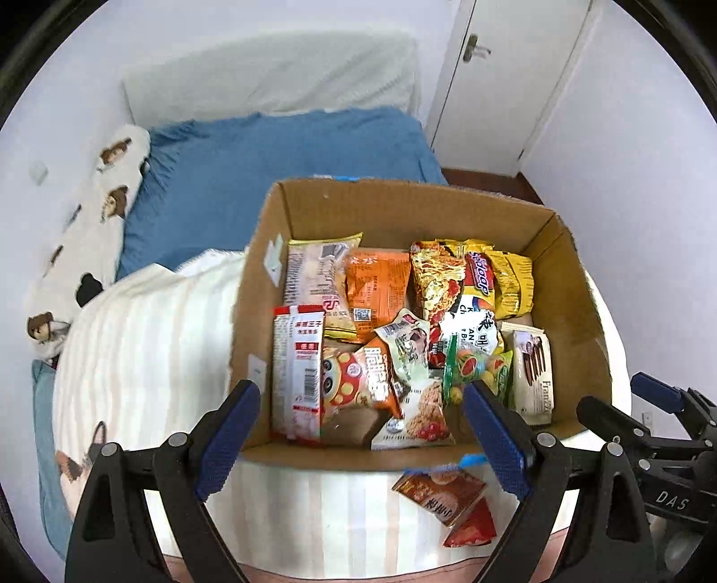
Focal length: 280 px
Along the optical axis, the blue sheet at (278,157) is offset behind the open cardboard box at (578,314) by 26.5 inches.
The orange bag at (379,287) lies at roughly 10.8 inches from the camera.
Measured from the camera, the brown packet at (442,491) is 8.5 inches away.
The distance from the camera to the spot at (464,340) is 10.2 inches.
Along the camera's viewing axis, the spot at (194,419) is 9.0 inches out.
